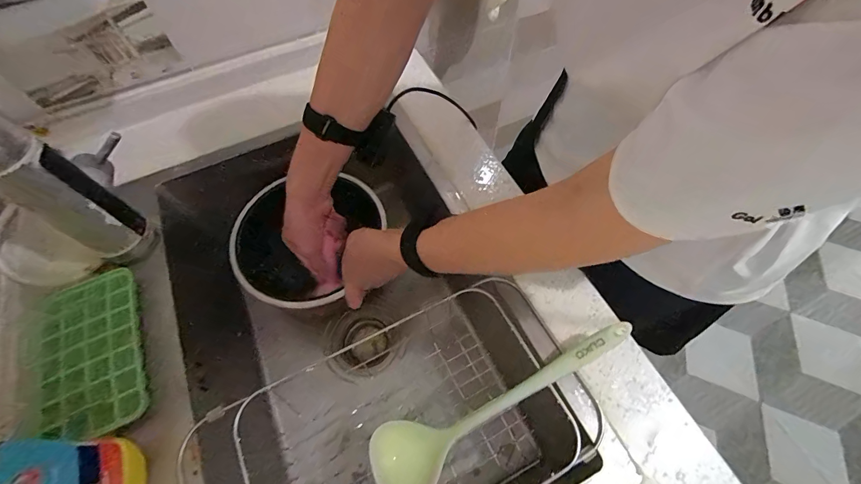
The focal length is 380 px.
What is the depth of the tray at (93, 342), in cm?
41.2
